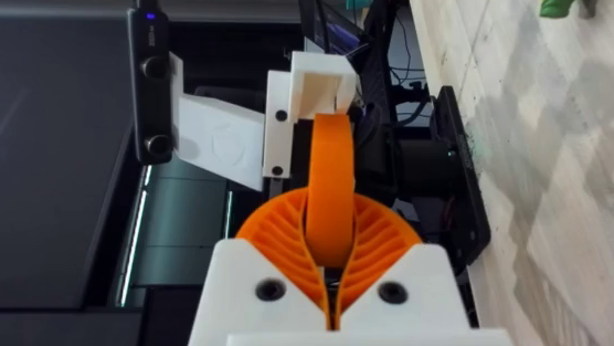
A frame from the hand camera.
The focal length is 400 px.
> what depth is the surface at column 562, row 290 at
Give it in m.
0.25
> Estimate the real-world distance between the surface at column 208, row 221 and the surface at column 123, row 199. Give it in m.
1.10
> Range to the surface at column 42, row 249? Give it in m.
2.41
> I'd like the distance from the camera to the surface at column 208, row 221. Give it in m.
3.88
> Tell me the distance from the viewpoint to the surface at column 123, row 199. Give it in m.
2.87
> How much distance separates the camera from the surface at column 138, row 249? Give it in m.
3.65
